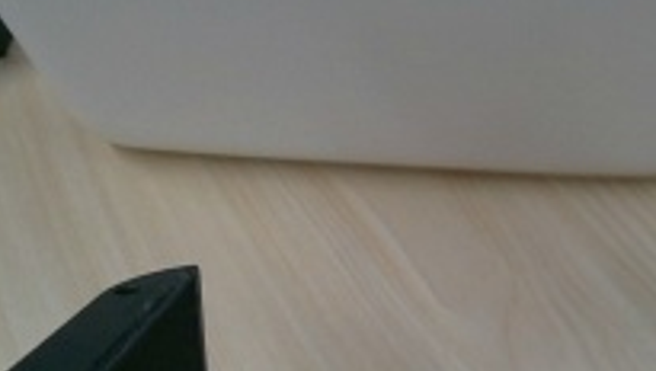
Determine whether the surface at <507, 158> or the surface at <430, 30> is closer to the camera. The surface at <430, 30>
Does the surface at <584, 81> sit beyond the 47 centimeters mark from the camera? No
From where the camera stands, is the surface at <587, 103> or the surface at <65, 247> closer? The surface at <587, 103>
Not the pixel distance, the real one: how far is the surface at <638, 59> from the surface at <571, 331>? In cm, please. No need to be exact. About 9 centimeters
